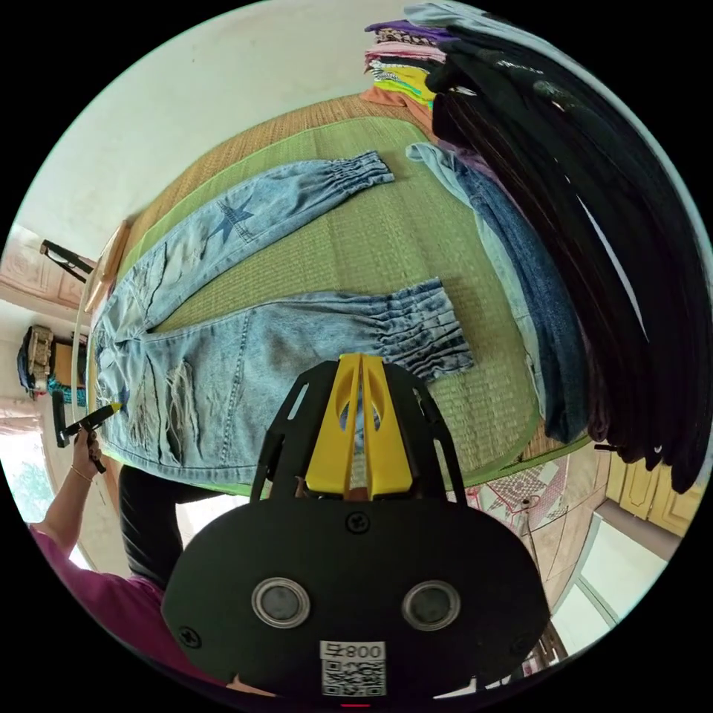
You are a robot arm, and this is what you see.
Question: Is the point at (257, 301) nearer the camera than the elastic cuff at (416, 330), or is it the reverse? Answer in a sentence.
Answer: The elastic cuff at (416, 330) is closer to the camera.

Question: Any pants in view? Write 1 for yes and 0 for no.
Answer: 1

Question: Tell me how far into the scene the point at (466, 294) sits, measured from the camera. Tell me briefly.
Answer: 20.9 cm.

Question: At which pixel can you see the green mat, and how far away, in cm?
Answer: (371, 238), 23.6 cm

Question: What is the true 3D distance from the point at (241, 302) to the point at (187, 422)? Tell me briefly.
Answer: Estimated: 19.6 cm.

